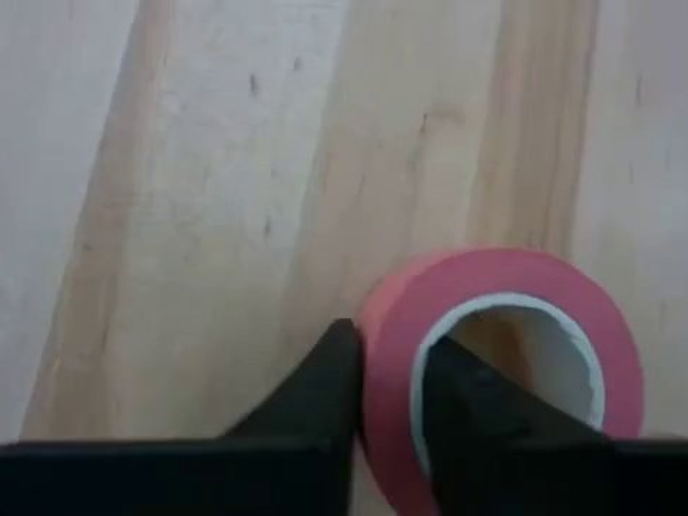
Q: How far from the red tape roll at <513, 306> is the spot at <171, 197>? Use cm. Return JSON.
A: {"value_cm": 7.9}
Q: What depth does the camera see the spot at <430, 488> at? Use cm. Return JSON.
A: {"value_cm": 8.9}
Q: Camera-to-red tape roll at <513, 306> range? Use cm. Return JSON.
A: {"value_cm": 9.3}
